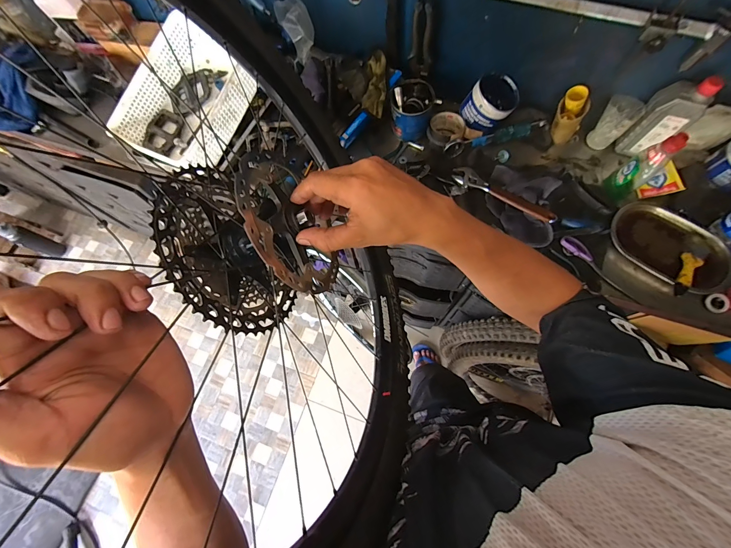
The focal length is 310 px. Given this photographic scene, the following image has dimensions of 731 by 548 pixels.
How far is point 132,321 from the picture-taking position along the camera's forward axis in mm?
219

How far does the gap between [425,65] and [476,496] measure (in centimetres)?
82.6

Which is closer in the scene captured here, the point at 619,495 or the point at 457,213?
the point at 619,495

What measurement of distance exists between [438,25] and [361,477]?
84.5 centimetres

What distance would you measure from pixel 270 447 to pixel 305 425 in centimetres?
17.4

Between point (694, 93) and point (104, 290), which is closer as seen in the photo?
point (104, 290)

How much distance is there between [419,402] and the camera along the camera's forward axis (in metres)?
0.710

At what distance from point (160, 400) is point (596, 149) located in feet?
3.100

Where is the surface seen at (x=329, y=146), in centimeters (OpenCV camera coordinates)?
(-6.8, -24.3, 59.6)

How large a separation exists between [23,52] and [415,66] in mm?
1147

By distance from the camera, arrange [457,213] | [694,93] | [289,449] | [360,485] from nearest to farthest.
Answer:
[457,213] < [360,485] < [694,93] < [289,449]

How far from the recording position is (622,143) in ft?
2.352

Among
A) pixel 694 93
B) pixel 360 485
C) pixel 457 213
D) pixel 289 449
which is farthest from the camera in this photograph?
pixel 289 449

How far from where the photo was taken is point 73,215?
5.835ft

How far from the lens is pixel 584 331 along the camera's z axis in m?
0.316

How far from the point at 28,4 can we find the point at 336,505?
5.103ft

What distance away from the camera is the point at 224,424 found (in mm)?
1385

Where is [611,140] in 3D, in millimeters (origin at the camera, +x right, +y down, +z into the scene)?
(553, -301, 705)

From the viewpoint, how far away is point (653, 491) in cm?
19.0

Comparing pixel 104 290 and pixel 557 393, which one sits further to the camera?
pixel 557 393

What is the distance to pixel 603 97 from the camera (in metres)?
0.688

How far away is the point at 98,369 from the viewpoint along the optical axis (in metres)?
0.197

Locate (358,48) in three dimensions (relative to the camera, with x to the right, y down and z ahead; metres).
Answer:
(-0.016, -0.554, 0.770)
